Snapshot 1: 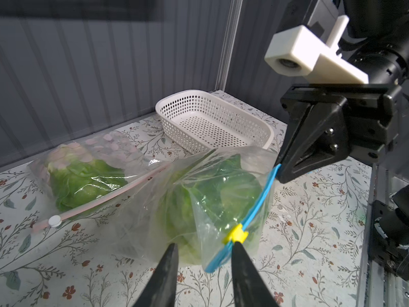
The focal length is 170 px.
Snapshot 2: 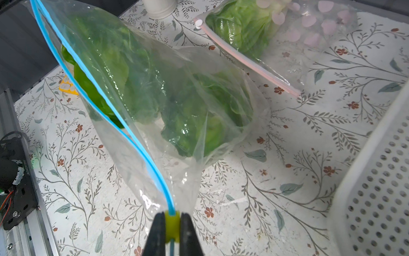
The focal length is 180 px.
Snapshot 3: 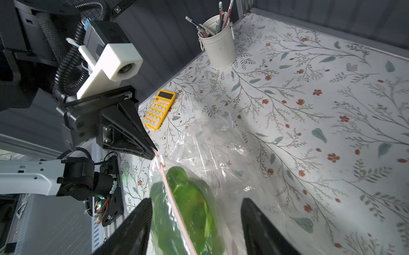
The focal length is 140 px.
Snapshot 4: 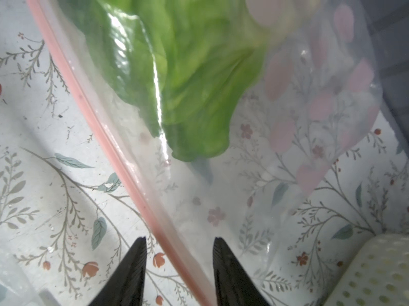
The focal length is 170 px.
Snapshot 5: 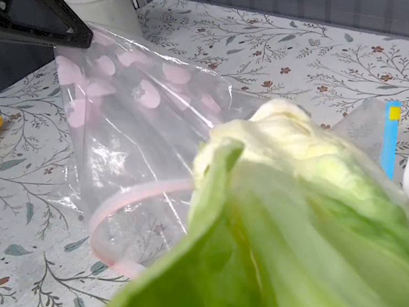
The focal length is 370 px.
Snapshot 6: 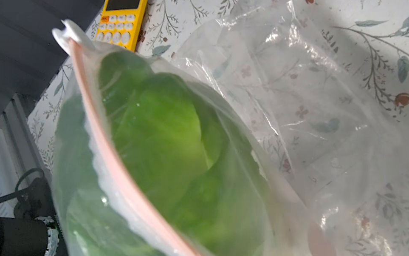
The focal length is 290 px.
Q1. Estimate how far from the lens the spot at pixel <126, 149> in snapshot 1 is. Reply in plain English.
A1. Seen from the camera, the spot at pixel <126, 149> in snapshot 1 lies at a depth of 43.7 cm.

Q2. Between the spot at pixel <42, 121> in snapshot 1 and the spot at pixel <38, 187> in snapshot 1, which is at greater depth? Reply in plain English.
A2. Measured from the camera, the farther of the spot at pixel <42, 121> in snapshot 1 and the spot at pixel <38, 187> in snapshot 1 is the spot at pixel <42, 121> in snapshot 1.

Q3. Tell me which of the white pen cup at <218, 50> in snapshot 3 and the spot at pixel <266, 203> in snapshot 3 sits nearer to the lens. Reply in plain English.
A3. Between the white pen cup at <218, 50> in snapshot 3 and the spot at pixel <266, 203> in snapshot 3, the lens is nearest to the spot at pixel <266, 203> in snapshot 3.

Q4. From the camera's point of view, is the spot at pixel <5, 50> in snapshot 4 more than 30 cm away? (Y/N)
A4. N.

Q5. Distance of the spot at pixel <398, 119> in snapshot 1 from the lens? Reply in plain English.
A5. Looking through the camera, the spot at pixel <398, 119> in snapshot 1 is about 14.0 cm away.

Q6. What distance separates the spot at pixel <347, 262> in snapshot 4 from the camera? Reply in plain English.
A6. Seen from the camera, the spot at pixel <347, 262> in snapshot 4 lies at a depth of 21.2 cm.

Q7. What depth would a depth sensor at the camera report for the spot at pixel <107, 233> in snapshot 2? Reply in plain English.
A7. The range from the camera to the spot at pixel <107, 233> in snapshot 2 is 29.3 cm.

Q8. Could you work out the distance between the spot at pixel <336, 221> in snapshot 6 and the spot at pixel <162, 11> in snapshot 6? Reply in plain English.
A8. Measured point to point, the spot at pixel <336, 221> in snapshot 6 and the spot at pixel <162, 11> in snapshot 6 are 35.6 cm apart.

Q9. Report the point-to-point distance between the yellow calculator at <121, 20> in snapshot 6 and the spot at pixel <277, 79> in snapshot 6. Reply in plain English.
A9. The distance from the yellow calculator at <121, 20> in snapshot 6 to the spot at pixel <277, 79> in snapshot 6 is 26.9 cm.

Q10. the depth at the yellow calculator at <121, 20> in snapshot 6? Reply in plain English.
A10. The yellow calculator at <121, 20> in snapshot 6 sits 46.1 cm from the camera.

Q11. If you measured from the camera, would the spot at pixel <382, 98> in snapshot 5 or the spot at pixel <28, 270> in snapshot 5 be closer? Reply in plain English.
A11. Measured from the camera, the closer of the spot at pixel <382, 98> in snapshot 5 and the spot at pixel <28, 270> in snapshot 5 is the spot at pixel <28, 270> in snapshot 5.

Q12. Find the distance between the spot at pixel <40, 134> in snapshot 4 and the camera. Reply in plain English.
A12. The spot at pixel <40, 134> in snapshot 4 has a depth from the camera of 11.1 cm.

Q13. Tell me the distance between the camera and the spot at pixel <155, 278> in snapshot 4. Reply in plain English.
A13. From where the picture was taken, the spot at pixel <155, 278> in snapshot 4 is about 13.9 cm away.

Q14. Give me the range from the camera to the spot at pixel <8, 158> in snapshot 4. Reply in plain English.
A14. The spot at pixel <8, 158> in snapshot 4 is at a depth of 10.4 cm.

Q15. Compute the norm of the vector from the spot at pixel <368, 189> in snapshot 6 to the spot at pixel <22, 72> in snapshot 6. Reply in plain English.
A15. The straight-line distance between the spot at pixel <368, 189> in snapshot 6 and the spot at pixel <22, 72> in snapshot 6 is 62.0 cm.

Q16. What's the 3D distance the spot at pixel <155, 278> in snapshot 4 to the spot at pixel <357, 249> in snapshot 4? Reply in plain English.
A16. Straight-line distance, the spot at pixel <155, 278> in snapshot 4 to the spot at pixel <357, 249> in snapshot 4: 22.1 cm.

